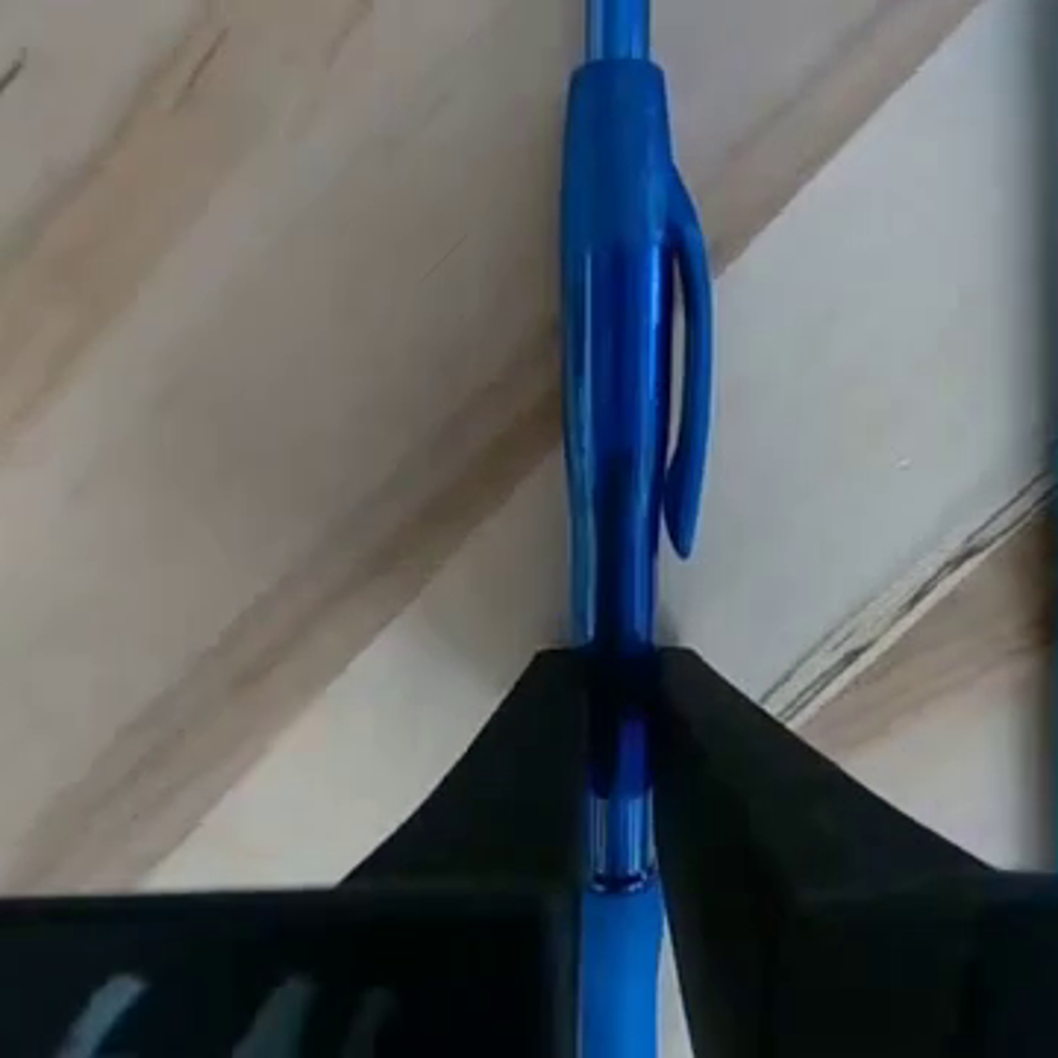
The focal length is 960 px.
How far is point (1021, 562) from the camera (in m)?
0.105
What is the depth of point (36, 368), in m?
0.102
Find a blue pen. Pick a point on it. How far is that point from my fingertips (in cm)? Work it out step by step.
Where the fingertips would meet: at (626, 696), depth: about 10.9 cm
Blue pen: at (636, 268), depth: about 9.3 cm
Forward = object depth - fingertip depth = 9.3 - 10.9 = -1.6 cm
Right of the fingertips: about -0.1 cm
Down from the fingertips: about -4.4 cm
Distance = sqrt(forward^2 + right^2 + down^2) = sqrt((-1.6)^2 + (-0.1)^2 + (-4.4)^2) = 4.7 cm
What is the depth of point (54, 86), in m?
0.095
